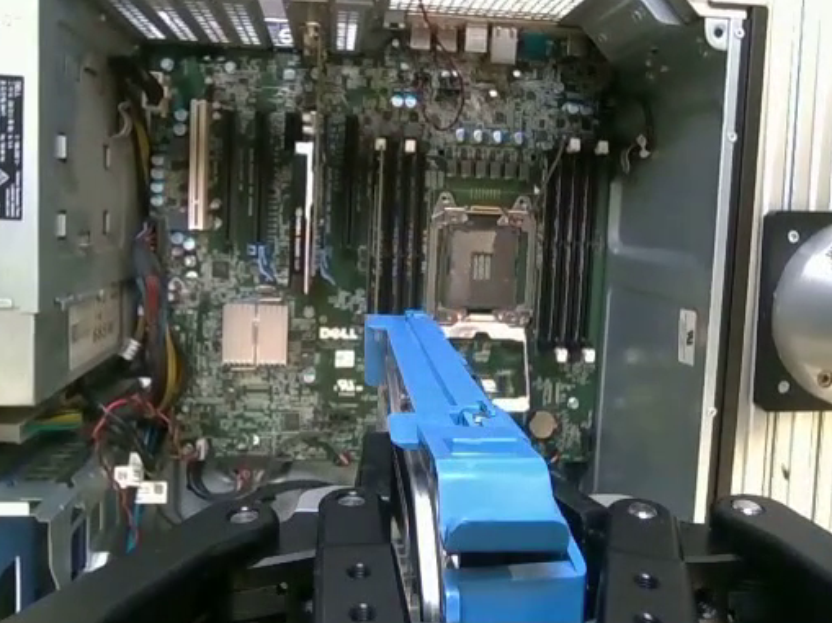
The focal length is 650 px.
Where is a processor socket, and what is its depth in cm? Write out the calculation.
Pixel: (479, 246)
Endpoints: (480, 316), (483, 206)
Apparent span = √((483 - 480)² + (316 - 206)²) = 110 px
Real span ≈ 7.9 cm
Depth = focal length × real span / apparent span = 650 × 7.9 / 110 = 46.7 cm
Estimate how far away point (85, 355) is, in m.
0.365
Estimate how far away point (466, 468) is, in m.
0.116
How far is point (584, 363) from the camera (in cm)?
47.9
